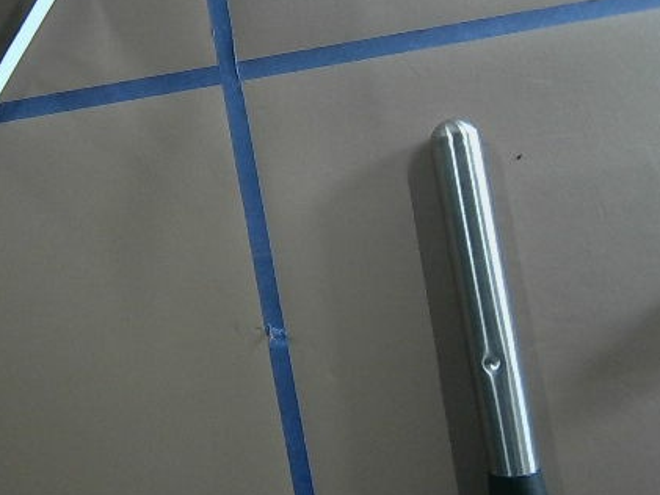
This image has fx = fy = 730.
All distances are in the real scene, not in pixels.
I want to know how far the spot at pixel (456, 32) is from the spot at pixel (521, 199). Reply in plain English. Looks like 9.0 cm.
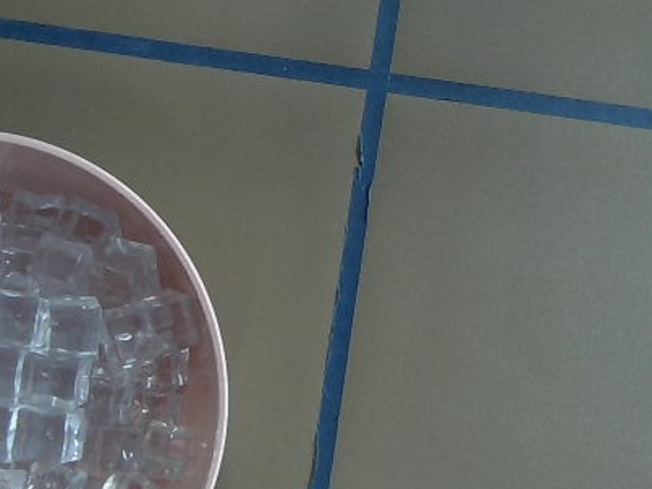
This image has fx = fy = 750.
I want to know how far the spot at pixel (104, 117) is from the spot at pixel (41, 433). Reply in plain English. Looks like 15.7 cm.
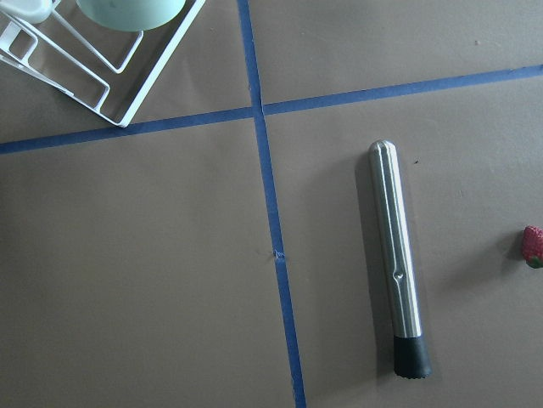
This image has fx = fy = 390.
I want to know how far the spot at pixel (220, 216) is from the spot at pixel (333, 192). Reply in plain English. Looks like 10.6 cm.
